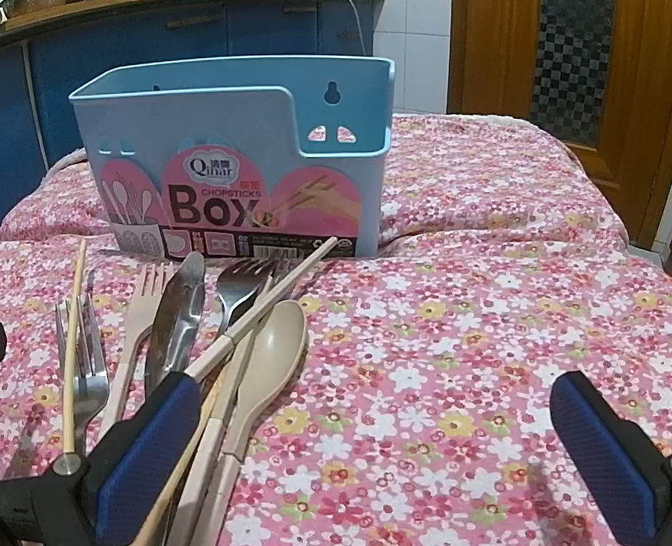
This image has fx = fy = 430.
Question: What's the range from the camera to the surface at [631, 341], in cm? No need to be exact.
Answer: 17

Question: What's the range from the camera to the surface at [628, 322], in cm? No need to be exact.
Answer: 18

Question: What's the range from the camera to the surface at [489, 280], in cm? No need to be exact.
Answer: 22

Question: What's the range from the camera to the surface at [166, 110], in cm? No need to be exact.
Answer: 19

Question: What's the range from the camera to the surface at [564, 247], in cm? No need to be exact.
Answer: 24

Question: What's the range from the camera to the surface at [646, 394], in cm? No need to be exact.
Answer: 14

